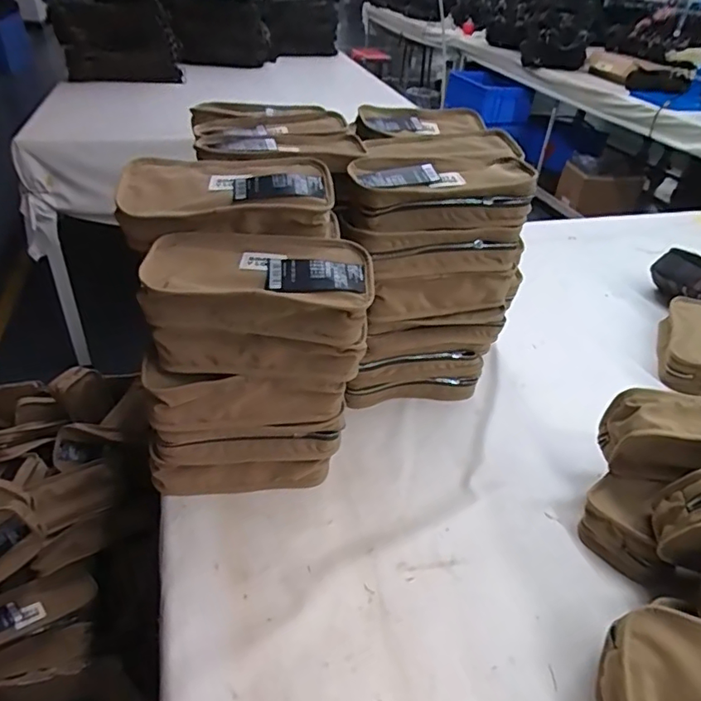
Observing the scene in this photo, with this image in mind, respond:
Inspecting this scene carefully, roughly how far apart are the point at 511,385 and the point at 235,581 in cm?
44.1

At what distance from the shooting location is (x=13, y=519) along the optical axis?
0.773m

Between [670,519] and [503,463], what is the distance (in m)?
0.181

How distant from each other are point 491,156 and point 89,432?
0.848m

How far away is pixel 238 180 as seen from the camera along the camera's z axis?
1.628 feet

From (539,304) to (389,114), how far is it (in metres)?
0.398

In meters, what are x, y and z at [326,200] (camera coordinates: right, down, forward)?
(-0.021, -0.135, 0.479)

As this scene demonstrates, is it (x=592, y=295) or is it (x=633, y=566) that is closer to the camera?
(x=633, y=566)

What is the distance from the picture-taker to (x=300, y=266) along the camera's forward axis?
0.459 m

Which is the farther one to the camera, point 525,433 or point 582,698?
point 525,433

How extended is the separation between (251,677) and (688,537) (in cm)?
38.4

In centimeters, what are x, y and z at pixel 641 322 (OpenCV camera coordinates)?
(48.4, -4.6, 87.8)

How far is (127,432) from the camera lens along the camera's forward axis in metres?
1.036

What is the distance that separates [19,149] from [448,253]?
142.5cm

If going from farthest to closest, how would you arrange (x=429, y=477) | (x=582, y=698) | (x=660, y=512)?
(x=429, y=477)
(x=660, y=512)
(x=582, y=698)

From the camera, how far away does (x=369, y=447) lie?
62.0 cm

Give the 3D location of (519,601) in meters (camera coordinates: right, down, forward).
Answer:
(0.157, 0.233, 0.491)

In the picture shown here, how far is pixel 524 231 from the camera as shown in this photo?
1.119 metres

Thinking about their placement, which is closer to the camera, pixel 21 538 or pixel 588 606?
pixel 588 606

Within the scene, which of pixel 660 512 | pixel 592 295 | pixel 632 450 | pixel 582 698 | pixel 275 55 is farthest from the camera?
pixel 275 55

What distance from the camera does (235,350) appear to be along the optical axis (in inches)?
18.58

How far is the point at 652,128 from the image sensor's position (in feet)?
7.489

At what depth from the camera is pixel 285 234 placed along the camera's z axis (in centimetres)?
48.4
